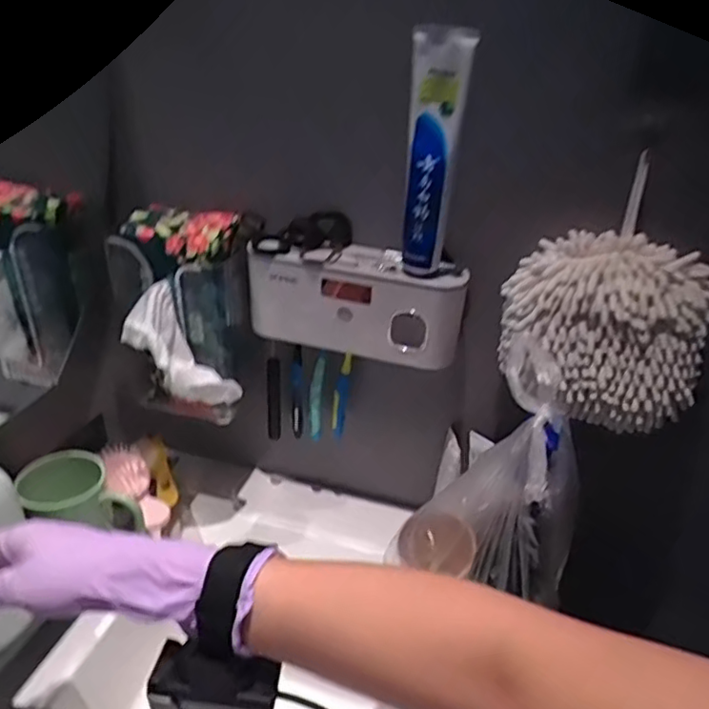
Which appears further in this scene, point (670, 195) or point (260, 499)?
point (260, 499)

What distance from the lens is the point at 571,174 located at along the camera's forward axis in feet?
1.672

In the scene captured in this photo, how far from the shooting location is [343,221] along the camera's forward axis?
2.015 ft

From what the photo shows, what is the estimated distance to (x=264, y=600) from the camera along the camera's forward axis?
1.148ft

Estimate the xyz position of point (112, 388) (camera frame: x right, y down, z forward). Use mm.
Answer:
(-288, 40, 738)

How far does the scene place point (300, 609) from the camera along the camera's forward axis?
0.342m

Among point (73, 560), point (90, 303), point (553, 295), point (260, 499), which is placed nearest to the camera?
point (73, 560)

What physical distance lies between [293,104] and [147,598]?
437 mm

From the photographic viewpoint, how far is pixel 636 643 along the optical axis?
285mm

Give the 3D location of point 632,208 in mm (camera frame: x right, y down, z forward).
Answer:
(225, -118, 501)

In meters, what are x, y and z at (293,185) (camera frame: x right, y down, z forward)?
(-0.062, -0.170, 0.623)

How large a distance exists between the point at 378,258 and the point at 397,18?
0.701ft

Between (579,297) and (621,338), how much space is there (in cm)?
5.2

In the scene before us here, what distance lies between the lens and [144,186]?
670mm

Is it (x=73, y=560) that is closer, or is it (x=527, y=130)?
(x=73, y=560)

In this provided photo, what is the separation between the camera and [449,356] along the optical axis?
60.7 centimetres

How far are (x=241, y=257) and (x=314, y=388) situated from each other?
0.555ft

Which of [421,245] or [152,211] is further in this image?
[152,211]

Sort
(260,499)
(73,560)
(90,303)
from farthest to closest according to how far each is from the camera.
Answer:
(260,499) → (90,303) → (73,560)

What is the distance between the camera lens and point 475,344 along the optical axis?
0.705 meters

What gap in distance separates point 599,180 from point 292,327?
0.313 meters

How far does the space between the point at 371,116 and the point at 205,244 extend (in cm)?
19.1

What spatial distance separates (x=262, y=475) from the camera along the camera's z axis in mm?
808
